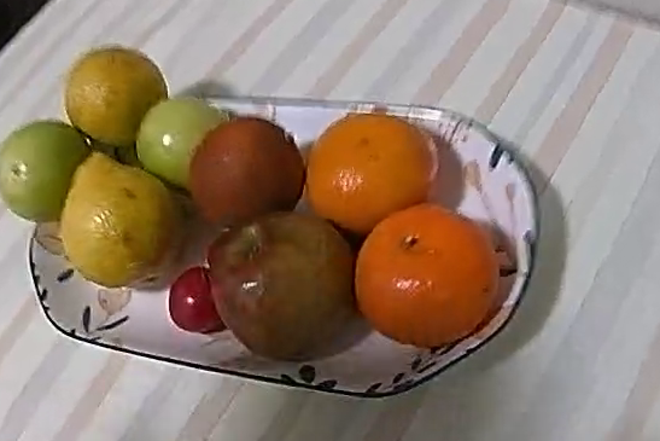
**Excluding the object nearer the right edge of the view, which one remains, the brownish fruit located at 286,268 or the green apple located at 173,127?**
the green apple

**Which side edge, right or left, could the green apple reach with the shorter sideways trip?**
left

